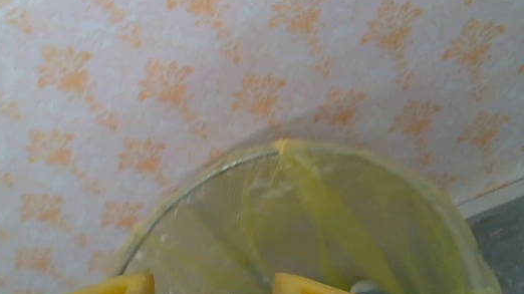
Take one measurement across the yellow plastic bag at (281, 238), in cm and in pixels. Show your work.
Real size ≈ 24.8 cm
Edges: (152, 216), (495, 277)
Size in pixels = √((495 - 152)² + (277 - 216)²) = 348 px
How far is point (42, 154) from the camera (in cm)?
41.6
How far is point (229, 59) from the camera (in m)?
0.374
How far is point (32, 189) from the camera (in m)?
0.443
